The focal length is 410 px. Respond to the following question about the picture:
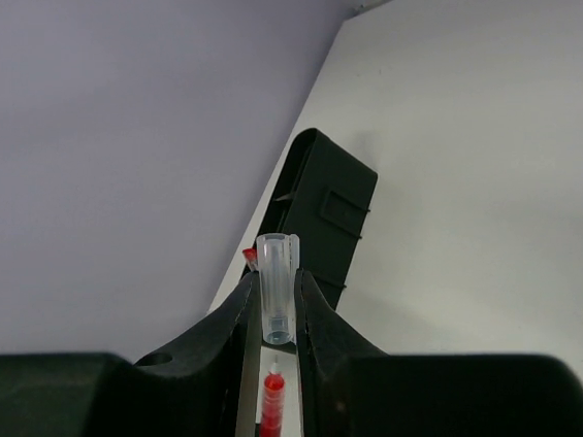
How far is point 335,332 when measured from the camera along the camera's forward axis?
0.089m

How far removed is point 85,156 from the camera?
0.602m

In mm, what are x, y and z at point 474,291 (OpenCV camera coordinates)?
(147, 59, 324)

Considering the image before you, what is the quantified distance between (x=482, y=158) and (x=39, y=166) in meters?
0.569

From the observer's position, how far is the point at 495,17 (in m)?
0.439

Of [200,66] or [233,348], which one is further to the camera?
[200,66]

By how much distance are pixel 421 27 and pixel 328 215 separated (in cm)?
30.6

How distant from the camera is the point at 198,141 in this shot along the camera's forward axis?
0.679 m

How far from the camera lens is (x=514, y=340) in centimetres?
28.3

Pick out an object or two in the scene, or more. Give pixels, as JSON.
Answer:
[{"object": "small clear plastic pen cap", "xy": [277, 273]}]

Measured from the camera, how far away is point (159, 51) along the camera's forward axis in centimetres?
63.2

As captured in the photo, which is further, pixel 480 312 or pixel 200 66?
pixel 200 66

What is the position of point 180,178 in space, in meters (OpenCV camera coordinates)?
(-0.183, -0.065, 0.671)

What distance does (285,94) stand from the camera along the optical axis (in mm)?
741

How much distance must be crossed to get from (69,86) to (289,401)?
51.9cm

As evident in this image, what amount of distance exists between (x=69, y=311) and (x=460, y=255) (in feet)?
1.859

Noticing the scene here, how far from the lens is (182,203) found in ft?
2.226

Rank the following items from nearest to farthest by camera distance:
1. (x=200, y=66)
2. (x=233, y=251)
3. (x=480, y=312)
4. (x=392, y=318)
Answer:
(x=480, y=312)
(x=392, y=318)
(x=200, y=66)
(x=233, y=251)
